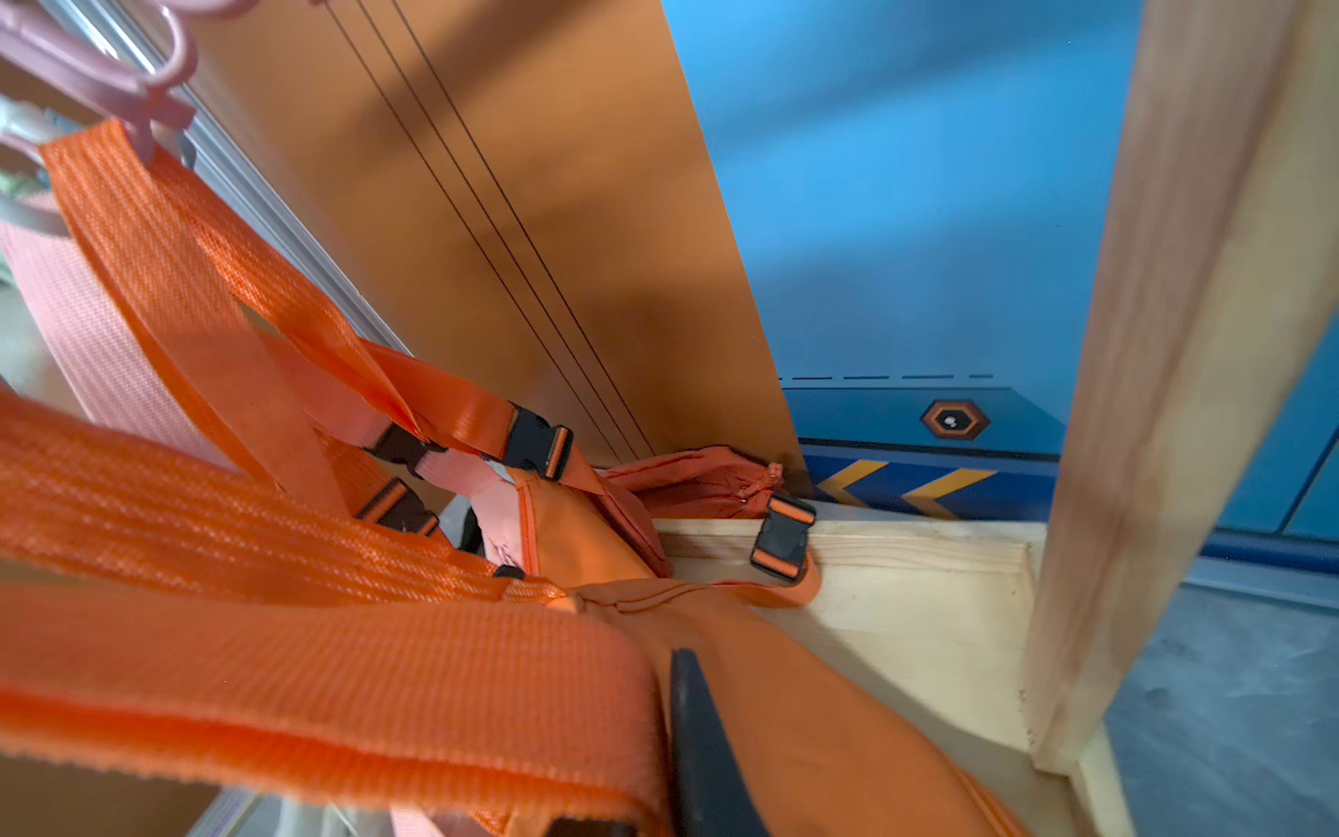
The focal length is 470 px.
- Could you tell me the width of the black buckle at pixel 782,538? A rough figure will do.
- 4 cm
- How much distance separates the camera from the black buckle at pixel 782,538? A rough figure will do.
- 41 cm
